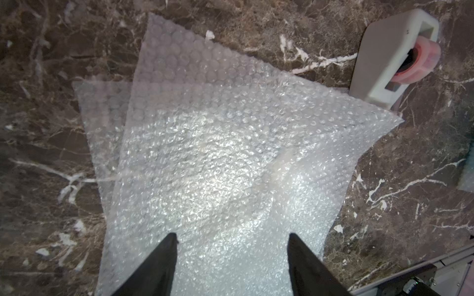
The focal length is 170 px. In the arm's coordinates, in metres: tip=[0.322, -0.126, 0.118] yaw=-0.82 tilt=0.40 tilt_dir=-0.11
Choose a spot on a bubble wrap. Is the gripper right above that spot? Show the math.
Bubble wrap: pixel (218, 153)
Going straight down, the gripper lands at: (204, 174)
Error right in the picture ≈ 0.017 m
Error up in the picture ≈ 0.023 m
Picture right, in the arm's axes = (cos(yaw), sin(yaw)) = (cos(-0.82), sin(-0.82)) = (0.682, -0.731)
Picture up, in the arm's axes = (-sin(yaw), cos(yaw)) = (0.731, 0.682)
Move = error right × picture right + error up × picture up = 0.017 × (0.682, -0.731) + 0.023 × (0.731, 0.682) = (0.028, 0.003) m
Goal = tip + move = (0.322, -0.126) + (0.028, 0.003) = (0.350, -0.123) m
Distance to move = √(0.028² + 0.003²) = 0.028 m
Lined up (within 0.02 m)? 0.028 ≥ 0.02, so no
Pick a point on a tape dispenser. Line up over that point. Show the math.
Tape dispenser: pixel (392, 59)
Going straight down, the gripper lands at: (204, 174)
Error right in the picture ≈ 0.212 m
Error up in the picture ≈ 0.121 m
Picture right, in the arm's axes = (cos(yaw), sin(yaw)) = (cos(-0.82), sin(-0.82)) = (0.682, -0.731)
Picture up, in the arm's axes = (-sin(yaw), cos(yaw)) = (0.731, 0.682)
Move = error right × picture right + error up × picture up = 0.212 × (0.682, -0.731) + 0.121 × (0.731, 0.682) = (0.233, -0.072) m
Goal = tip + move = (0.322, -0.126) + (0.233, -0.072) = (0.555, -0.198) m
Distance to move = √(0.233² + (-0.072)²) = 0.244 m
Lined up to begin with (within 0.02 m)? 0.244 ≥ 0.02, so no
